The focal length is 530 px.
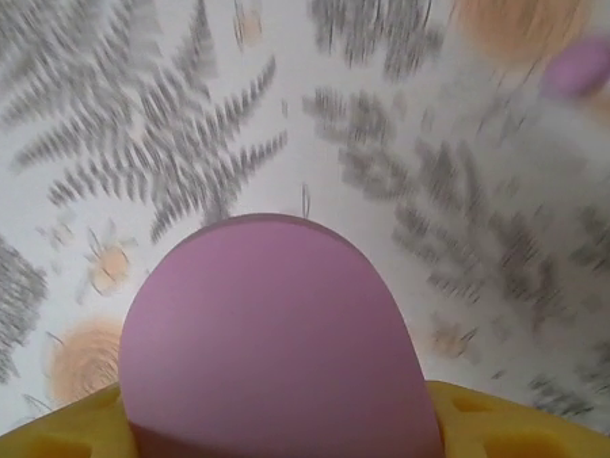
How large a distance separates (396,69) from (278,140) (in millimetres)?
47

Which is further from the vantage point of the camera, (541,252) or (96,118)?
(96,118)

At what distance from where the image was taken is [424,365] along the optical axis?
172mm

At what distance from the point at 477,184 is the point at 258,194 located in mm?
73

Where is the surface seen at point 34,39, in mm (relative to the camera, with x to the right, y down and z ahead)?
(-109, -76, 206)

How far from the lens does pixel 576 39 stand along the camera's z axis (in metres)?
0.169

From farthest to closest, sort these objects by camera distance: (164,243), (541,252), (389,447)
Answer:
(164,243) > (541,252) > (389,447)

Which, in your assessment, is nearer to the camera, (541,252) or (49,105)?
(541,252)

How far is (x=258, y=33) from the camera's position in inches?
7.44

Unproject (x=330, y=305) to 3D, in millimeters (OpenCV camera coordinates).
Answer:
(3, 11, 76)

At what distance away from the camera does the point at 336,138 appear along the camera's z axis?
18.1cm

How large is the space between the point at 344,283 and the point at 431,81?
0.398 ft

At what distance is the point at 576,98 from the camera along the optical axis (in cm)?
16.8

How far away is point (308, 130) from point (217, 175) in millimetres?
36

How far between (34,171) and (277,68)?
0.103 metres

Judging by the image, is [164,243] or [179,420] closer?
[179,420]

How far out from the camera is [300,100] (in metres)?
0.184

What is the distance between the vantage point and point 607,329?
0.535 feet

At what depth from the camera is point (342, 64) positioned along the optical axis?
183 mm

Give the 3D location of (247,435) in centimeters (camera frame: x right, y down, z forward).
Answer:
(-0.8, 2.9, 7.5)

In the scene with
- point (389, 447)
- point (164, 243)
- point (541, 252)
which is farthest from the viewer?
point (164, 243)

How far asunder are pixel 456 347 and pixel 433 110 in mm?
77

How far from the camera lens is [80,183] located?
198mm
